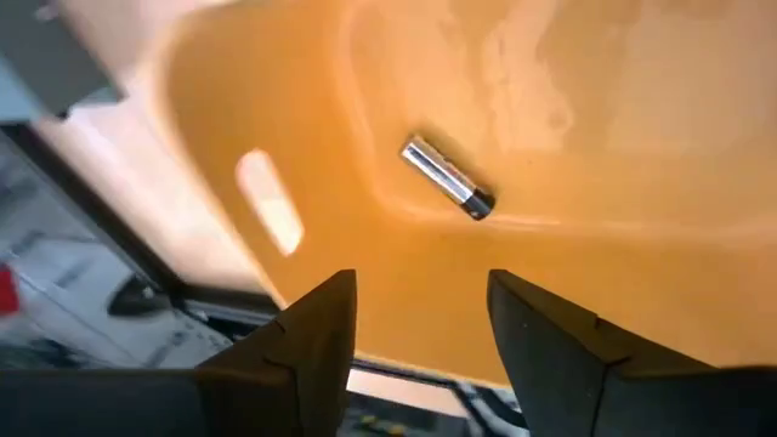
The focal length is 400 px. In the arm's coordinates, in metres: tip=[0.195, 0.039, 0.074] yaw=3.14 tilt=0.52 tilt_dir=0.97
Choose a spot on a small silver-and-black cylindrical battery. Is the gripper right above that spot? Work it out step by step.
Small silver-and-black cylindrical battery: at (421, 155)
Spot straight below the gripper: (476, 135)
Offset right in the picture ~ -0.021 m
Offset up in the picture ~ -0.009 m
Picture right, in the arm's axes = (cos(yaw), sin(yaw)) = (cos(3.14), sin(3.14)) = (-1.000, 0.002)
Picture up, in the arm's axes = (-sin(yaw), cos(yaw)) = (-0.002, -1.000)
Move = offset right * picture right + offset up * picture up = -0.021 * (-1.000, 0.002) + (-0.009) * (-0.002, -1.000) = (0.021, 0.009) m
Target = tip + move = (0.195, 0.039) + (0.021, 0.009) = (0.216, 0.048) m
Distance to move = sqrt(0.021**2 + 0.009**2) = 0.023 m
Lined up (within 0.02 m)? 0.023 >= 0.02, so no
